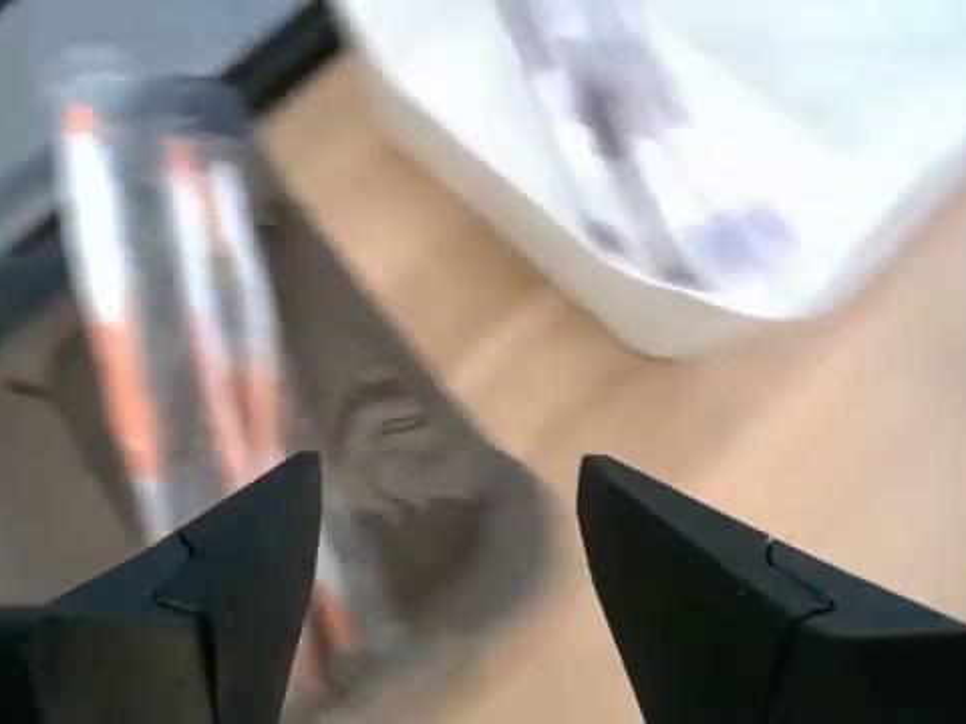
What's the sideways correction so the jaws line up with the white bin at (898, 89) (centimetres)? No need to be exact. Number only. Count left as positive. -> -18
